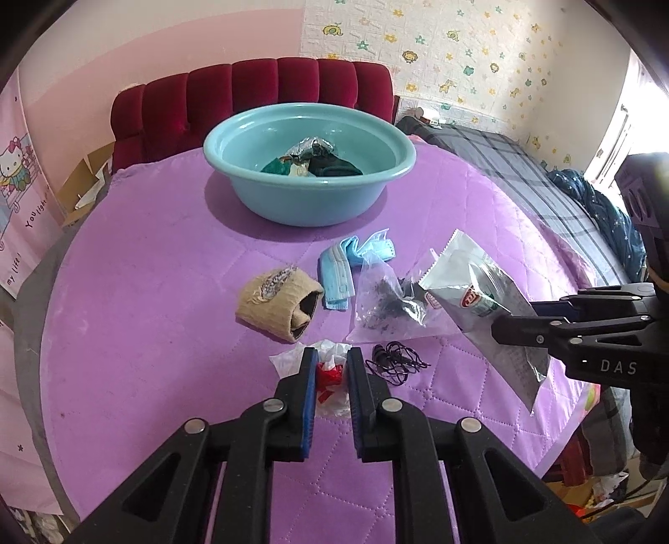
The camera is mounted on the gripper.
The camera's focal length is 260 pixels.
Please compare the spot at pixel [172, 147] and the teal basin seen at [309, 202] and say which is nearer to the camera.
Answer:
The teal basin seen at [309, 202]
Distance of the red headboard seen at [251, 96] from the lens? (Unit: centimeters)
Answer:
Approx. 76.4 cm
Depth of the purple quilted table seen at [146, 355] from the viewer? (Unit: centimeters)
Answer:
Approx. 19.6 cm
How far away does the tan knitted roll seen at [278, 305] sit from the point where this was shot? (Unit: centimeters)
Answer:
Approx. 19.8 cm
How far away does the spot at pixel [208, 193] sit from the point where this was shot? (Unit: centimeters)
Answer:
Approx. 32.9 cm
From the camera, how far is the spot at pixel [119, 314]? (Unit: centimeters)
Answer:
Approx. 21.1 cm
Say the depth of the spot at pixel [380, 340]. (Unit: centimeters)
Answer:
Approx. 23.7 cm
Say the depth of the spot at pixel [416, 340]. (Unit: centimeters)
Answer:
Approx. 24.1 cm
